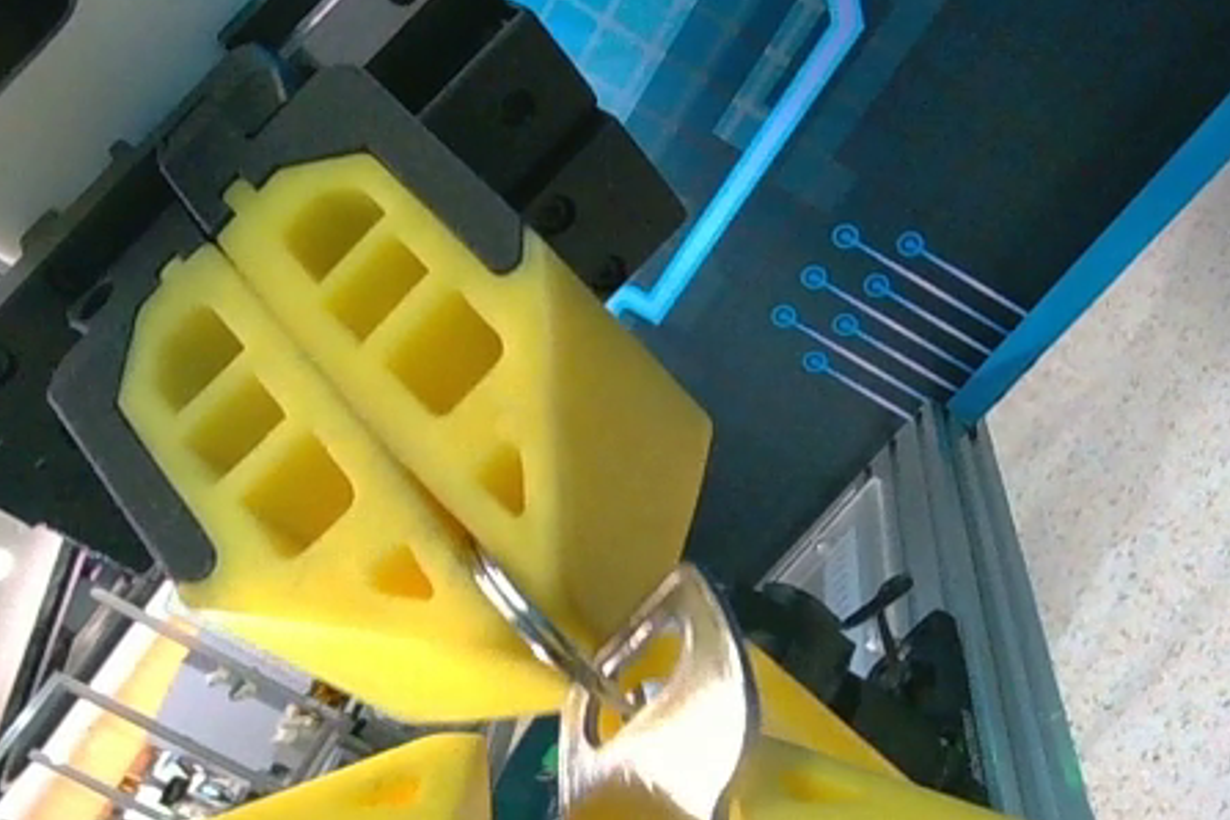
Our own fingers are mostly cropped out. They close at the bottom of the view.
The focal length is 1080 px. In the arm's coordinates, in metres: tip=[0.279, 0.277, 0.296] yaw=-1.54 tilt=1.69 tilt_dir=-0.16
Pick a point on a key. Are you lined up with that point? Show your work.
Key: pixel (645, 785)
Where the gripper would land if lowered vertically: (595, 785)
Gap right in the picture ~ 0.006 m
Gap up in the picture ~ -0.007 m
Picture right, in the arm's axes = (cos(yaw), sin(yaw)) = (cos(-1.54), sin(-1.54)) = (0.031, -1.000)
Picture up, in the arm's axes = (-sin(yaw), cos(yaw)) = (1.000, 0.031)
Move = gap right * picture right + gap up * picture up = 0.006 * (0.031, -1.000) + (-0.007) * (1.000, 0.031) = (-0.007, -0.006) m
New position = tip + move = (0.279, 0.277) + (-0.007, -0.006) = (0.272, 0.271) m
Length of the move = sqrt((-0.007)**2 + (-0.006)**2) = 0.009 m
Lined up (within 0.02 m)? 0.009 < 0.02, so yes
